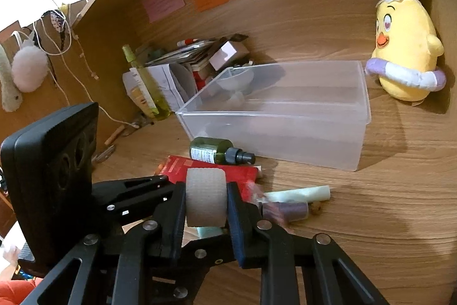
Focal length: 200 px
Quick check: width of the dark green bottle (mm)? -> 34mm.
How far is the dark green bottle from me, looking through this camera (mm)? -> 259mm.
